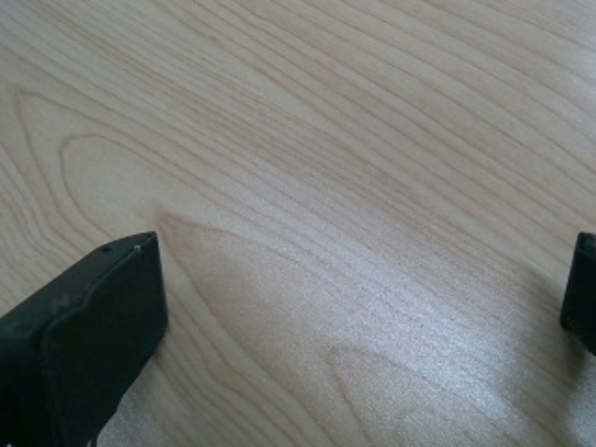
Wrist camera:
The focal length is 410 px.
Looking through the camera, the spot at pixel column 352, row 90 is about 128 mm away.
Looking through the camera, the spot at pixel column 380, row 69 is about 131 mm away.
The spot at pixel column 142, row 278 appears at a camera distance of 78 mm.
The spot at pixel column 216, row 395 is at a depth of 91 mm.
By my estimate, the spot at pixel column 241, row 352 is 95 mm from the camera.
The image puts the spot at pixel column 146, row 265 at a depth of 79 mm.
